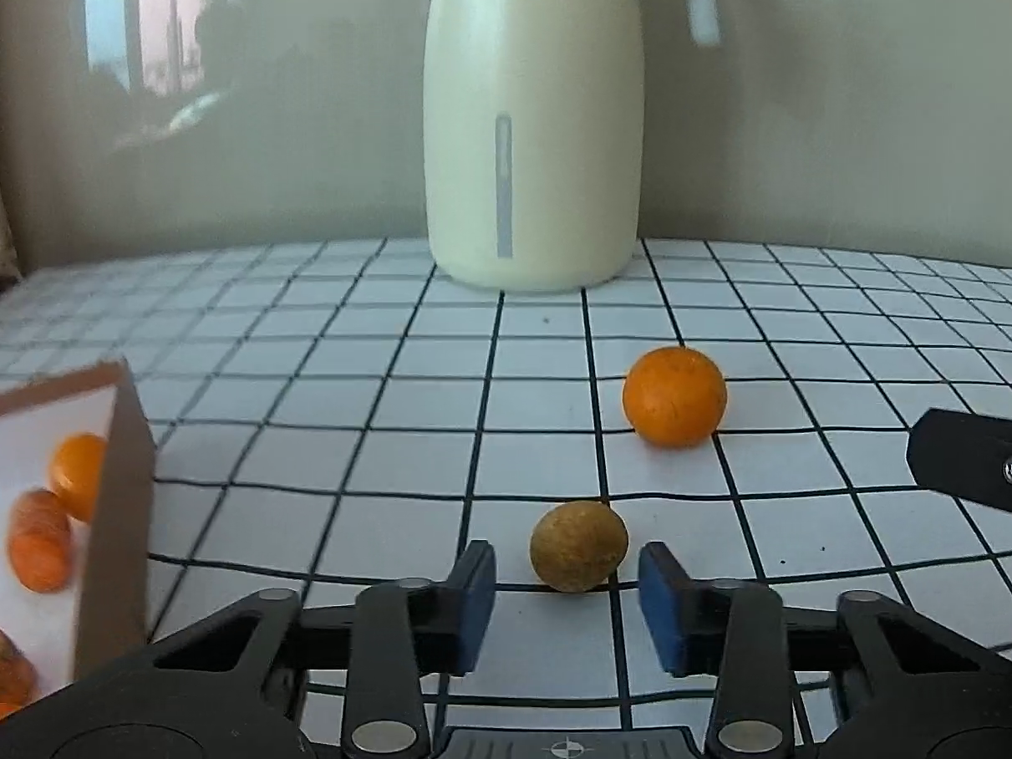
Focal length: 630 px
the small orange fruit at <673, 389> z-depth: 223 mm.
the small round tan-brown fruit at <579, 543> z-depth: 165 mm.
the jug z-depth: 280 mm.
the box z-depth: 107 mm.
Euclidean distance the box at <88, 626> to the small round tan-brown fruit at <579, 543>: 130 mm.
